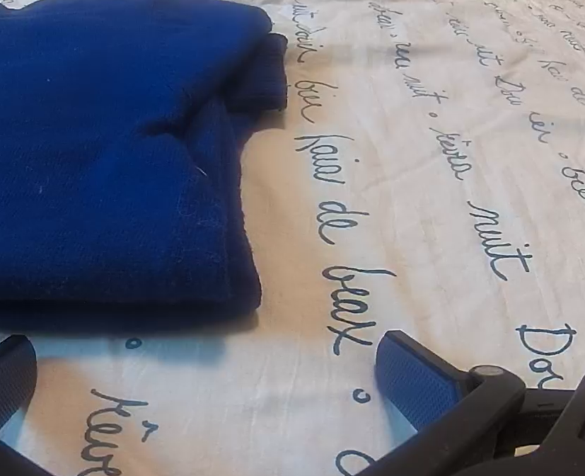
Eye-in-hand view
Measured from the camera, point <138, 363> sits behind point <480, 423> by 7 cm.
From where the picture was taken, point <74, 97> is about 20 cm away.
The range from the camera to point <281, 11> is 39 cm.
